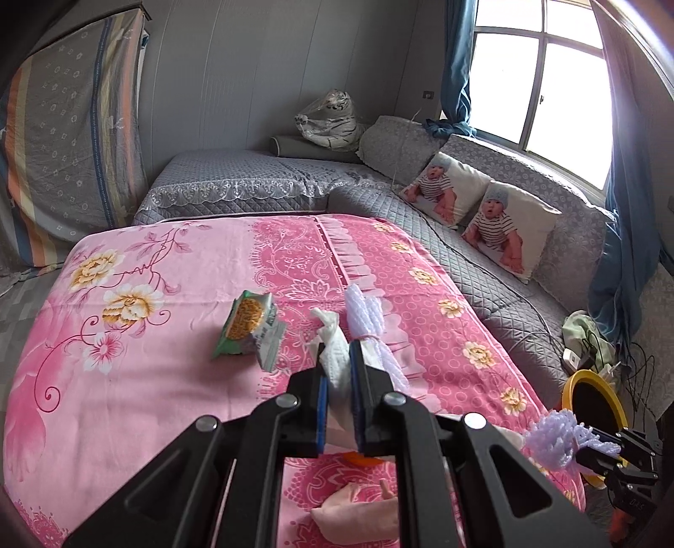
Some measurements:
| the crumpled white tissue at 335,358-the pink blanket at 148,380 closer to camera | the crumpled white tissue |
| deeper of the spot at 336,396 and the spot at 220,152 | the spot at 220,152 |
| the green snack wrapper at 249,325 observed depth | 22.7 cm |
